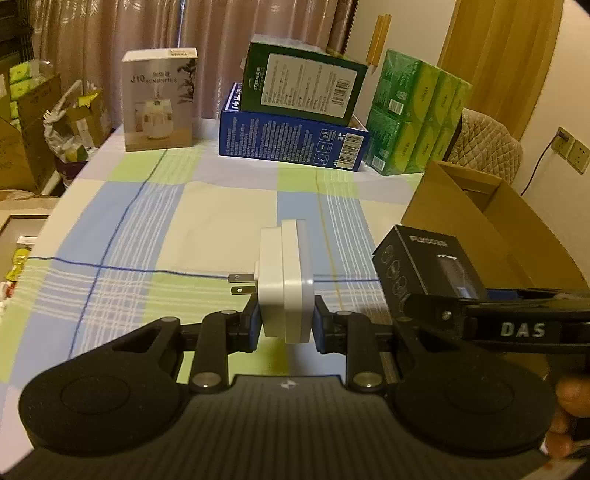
How far is the spot at pixel x=197, y=230 from where the picture was taken? -> 345 mm.
i need the depth for the spot at pixel x=358, y=190 -> 492 mm.
Which sits further from the lens, the spot at pixel x=101, y=427 or the spot at pixel x=394, y=161? -> The spot at pixel x=394, y=161.
Identify the one closer to the camera: the spot at pixel x=200, y=126 or the spot at pixel x=187, y=152. -> The spot at pixel x=187, y=152.
How far is the spot at pixel x=408, y=328 from where the picture was taken? -> 86 mm.
